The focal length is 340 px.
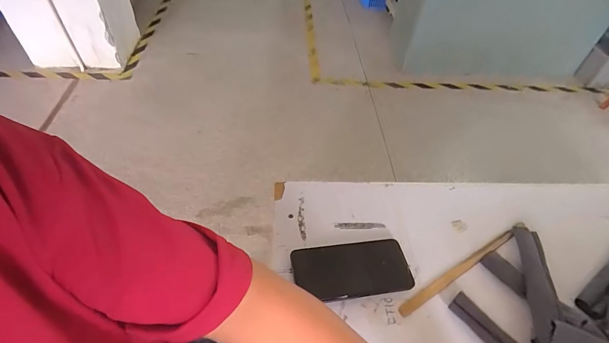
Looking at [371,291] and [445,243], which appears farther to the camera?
[445,243]

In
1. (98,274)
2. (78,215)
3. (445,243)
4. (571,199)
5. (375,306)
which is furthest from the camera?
(571,199)

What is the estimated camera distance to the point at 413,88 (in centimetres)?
228.5

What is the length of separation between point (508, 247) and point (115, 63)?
7.292 ft

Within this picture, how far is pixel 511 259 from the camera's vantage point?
1.672 feet

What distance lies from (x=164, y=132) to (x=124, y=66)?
2.226 ft

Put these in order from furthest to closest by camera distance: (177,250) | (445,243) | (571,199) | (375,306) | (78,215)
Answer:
(571,199) → (445,243) → (375,306) → (177,250) → (78,215)

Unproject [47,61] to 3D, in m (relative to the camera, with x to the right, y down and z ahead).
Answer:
(-1.535, -0.657, 2.010)

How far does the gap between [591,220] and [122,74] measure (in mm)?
2242

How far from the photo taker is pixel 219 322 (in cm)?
28.1

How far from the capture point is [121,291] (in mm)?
239

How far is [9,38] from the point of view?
6.594ft

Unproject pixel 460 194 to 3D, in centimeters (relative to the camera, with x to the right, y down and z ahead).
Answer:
(27.3, 4.1, 58.9)

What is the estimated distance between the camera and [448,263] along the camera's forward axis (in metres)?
0.502

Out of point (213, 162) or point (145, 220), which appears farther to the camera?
point (213, 162)

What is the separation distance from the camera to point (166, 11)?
250.1 cm

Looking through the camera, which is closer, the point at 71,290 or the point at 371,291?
the point at 71,290

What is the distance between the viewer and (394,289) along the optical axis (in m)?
0.464

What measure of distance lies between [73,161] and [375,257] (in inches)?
15.39

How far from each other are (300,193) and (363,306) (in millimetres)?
207

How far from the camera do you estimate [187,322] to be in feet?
0.891

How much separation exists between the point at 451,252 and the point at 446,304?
0.290ft

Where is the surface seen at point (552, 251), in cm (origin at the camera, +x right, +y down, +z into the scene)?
(37.8, 12.3, 51.4)
